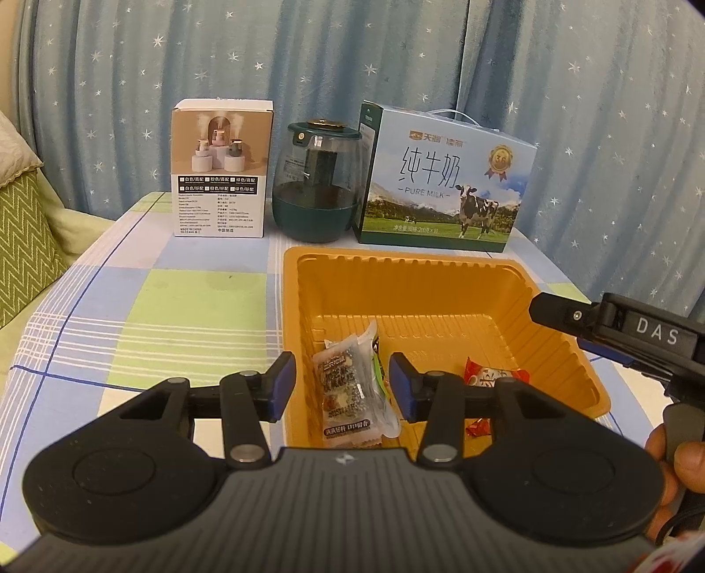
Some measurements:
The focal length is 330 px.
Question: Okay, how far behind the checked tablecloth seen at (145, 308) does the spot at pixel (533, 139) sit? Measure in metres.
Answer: 0.31 m

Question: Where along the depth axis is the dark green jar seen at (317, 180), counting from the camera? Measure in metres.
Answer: 0.43 m

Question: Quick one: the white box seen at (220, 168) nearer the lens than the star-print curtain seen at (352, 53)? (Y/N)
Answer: Y

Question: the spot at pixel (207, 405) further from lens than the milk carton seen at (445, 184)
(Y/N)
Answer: N

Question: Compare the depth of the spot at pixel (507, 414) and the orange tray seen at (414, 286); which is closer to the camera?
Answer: The spot at pixel (507, 414)

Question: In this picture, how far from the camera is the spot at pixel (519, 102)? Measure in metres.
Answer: 0.55 m

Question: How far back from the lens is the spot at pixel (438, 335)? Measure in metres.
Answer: 0.34 m

